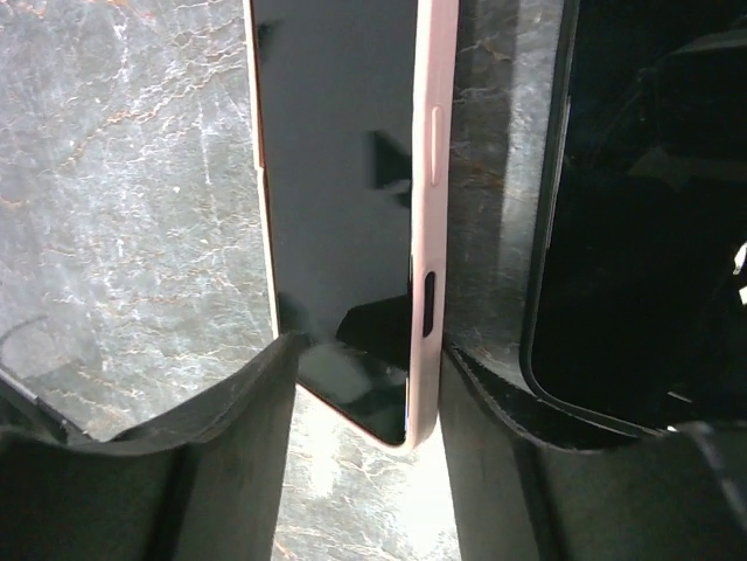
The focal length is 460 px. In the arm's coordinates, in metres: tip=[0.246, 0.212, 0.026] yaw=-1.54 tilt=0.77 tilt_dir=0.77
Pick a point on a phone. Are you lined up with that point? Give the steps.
Phone: at (351, 81)
Going straight down, the gripper lands at: (365, 345)
Offset right in the picture ≈ 0.002 m
Offset up in the picture ≈ 0.079 m
Picture right, in the arm's axes = (cos(yaw), sin(yaw)) = (cos(-1.54), sin(-1.54)) = (0.031, -1.000)
Picture up, in the arm's axes = (-sin(yaw), cos(yaw)) = (1.000, 0.031)
Move = offset right × picture right + offset up × picture up = 0.002 × (0.031, -1.000) + 0.079 × (1.000, 0.031) = (0.079, 0.000) m
Goal = tip + move = (0.246, 0.212) + (0.079, 0.000) = (0.325, 0.212) m
Distance to move = √(0.079² + 0.000²) = 0.079 m
Lined up (within 0.02 m)? 0.079 ≥ 0.02, so no
